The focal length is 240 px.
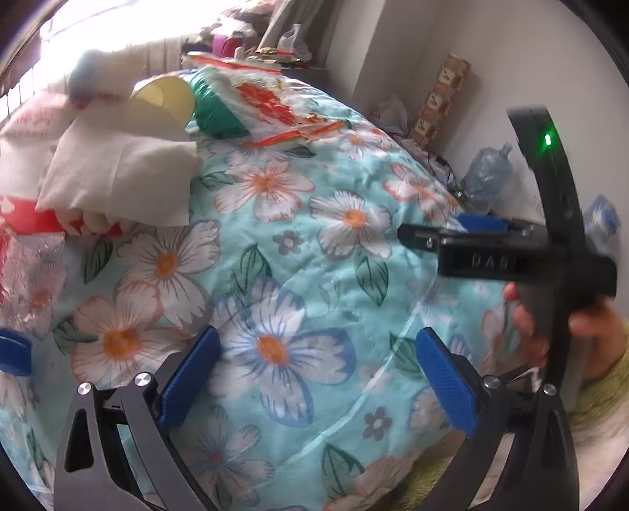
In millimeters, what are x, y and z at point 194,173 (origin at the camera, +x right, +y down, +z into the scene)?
(-83, -63, 145)

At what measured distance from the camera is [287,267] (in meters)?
0.133

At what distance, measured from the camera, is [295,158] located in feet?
0.618

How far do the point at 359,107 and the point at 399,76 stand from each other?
0.397m

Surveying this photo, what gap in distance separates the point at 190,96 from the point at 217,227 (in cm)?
15.6

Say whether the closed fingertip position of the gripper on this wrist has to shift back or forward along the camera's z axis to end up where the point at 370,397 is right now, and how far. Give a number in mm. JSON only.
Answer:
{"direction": "back", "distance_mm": 24}

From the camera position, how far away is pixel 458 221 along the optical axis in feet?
0.685

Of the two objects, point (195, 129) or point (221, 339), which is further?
point (195, 129)

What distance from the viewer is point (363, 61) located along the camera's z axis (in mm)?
943

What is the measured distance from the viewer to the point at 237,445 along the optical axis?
0.077 m

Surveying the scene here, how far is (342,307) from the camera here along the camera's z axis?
0.129m

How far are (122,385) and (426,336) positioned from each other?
14.4 centimetres

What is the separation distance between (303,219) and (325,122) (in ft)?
0.507

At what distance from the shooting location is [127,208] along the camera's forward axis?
0.329 feet

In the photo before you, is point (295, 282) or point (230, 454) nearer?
point (230, 454)

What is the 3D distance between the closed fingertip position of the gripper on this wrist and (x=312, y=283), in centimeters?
2.4

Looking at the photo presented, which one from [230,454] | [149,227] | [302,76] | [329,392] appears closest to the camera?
[230,454]

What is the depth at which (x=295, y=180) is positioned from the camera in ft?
0.568

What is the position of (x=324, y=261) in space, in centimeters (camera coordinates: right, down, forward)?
(0.6, -0.2, 14.1)

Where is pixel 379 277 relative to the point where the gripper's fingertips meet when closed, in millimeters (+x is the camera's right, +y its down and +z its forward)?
(40, -27, 16)

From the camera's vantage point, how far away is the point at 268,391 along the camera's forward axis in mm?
96

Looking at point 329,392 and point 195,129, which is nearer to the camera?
point 329,392

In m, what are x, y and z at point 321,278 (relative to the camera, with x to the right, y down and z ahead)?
(0.004, 0.008, 0.135)

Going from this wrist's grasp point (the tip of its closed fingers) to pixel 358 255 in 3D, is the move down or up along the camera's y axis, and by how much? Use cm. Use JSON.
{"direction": "up", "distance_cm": 4.1}

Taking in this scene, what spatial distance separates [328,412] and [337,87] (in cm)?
152.4

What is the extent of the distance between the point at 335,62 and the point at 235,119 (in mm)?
1361

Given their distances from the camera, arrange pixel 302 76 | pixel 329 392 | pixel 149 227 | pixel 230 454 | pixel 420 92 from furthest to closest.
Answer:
1. pixel 420 92
2. pixel 302 76
3. pixel 149 227
4. pixel 329 392
5. pixel 230 454
